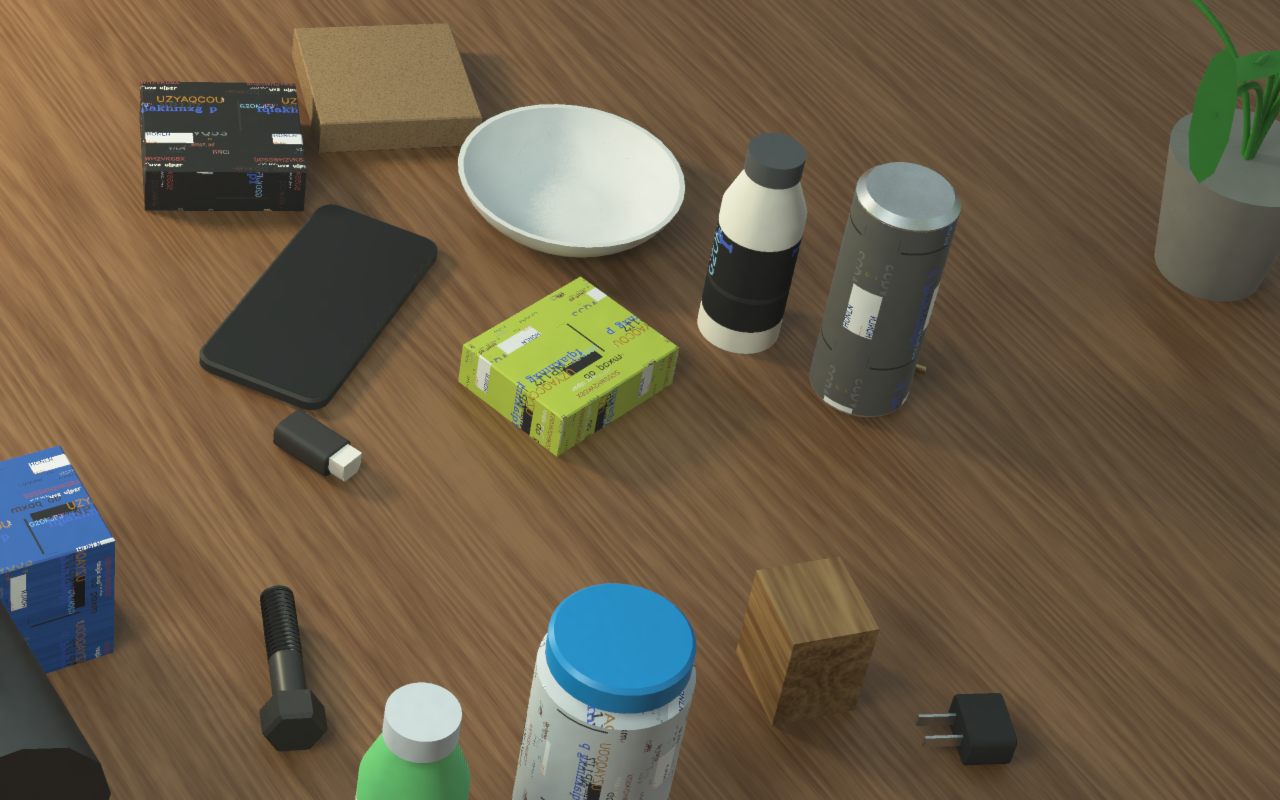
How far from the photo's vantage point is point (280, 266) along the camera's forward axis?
1.404 meters

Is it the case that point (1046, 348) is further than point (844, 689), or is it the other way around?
point (1046, 348)

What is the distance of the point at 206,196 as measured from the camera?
1.434m

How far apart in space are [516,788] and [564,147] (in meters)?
0.484

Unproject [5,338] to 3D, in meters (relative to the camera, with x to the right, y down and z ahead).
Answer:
(-0.320, -0.031, 1.346)

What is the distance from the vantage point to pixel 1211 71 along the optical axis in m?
1.343

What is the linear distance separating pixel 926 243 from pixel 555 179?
0.269 meters

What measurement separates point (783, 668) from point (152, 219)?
1.478ft

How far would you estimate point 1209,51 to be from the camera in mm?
1698

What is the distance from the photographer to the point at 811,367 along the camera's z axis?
140.3 cm

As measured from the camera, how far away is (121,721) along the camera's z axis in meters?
1.178

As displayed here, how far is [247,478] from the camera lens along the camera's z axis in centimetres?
129.8

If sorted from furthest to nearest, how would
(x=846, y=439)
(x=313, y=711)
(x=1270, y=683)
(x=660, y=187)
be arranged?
1. (x=660, y=187)
2. (x=846, y=439)
3. (x=1270, y=683)
4. (x=313, y=711)

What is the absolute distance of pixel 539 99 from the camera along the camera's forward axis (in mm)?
1558

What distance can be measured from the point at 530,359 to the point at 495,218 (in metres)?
0.109

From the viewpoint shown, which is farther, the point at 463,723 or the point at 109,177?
the point at 109,177

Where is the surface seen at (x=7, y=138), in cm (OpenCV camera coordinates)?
(-34.6, -14.3, 146.2)

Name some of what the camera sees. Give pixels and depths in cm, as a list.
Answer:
- can (884, 288): 133.1 cm
- bolt (291, 696): 117.0 cm
